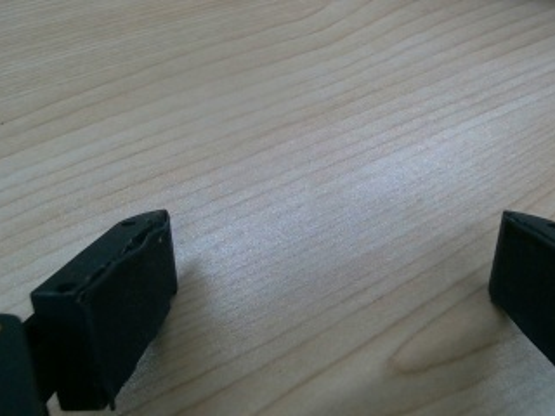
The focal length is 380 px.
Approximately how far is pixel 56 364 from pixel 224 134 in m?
0.08

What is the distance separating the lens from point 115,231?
0.08 m

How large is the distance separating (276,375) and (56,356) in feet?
0.16

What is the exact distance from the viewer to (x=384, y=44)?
14.4 centimetres

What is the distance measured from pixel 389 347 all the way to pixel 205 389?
4.6cm

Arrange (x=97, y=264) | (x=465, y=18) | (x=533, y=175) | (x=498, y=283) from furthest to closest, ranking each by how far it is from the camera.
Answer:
(x=465, y=18) → (x=533, y=175) → (x=498, y=283) → (x=97, y=264)

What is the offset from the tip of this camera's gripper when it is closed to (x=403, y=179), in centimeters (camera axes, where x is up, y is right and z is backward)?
(1.6, 2.4, -0.3)

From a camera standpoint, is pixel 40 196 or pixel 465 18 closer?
pixel 40 196

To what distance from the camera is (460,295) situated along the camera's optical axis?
0.10 metres

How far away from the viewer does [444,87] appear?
133mm

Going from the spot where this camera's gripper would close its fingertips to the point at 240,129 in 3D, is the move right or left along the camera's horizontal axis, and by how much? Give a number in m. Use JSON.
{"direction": "left", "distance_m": 0.027}

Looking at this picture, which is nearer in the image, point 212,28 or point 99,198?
point 99,198

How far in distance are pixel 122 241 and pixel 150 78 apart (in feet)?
0.28

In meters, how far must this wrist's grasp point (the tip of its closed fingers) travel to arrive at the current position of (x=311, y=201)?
0.01

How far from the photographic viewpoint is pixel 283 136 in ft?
0.41

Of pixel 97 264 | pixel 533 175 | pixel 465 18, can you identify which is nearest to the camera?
pixel 97 264

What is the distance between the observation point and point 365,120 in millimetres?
127

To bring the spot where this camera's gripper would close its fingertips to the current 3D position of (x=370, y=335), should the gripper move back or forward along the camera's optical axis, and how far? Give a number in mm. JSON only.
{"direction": "back", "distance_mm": 18}

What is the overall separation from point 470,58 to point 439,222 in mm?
73

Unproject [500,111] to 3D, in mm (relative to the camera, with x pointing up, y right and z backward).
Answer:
(33, 78, -127)

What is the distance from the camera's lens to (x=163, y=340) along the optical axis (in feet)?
0.32

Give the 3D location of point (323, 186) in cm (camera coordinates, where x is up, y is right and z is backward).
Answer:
(0.7, 1.4, -11.6)

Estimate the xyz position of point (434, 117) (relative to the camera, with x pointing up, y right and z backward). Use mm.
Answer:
(31, 54, -127)

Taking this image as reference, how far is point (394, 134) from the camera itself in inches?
4.89

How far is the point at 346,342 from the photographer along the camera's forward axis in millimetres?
95

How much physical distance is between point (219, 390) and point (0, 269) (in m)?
0.07

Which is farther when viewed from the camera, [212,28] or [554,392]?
[212,28]
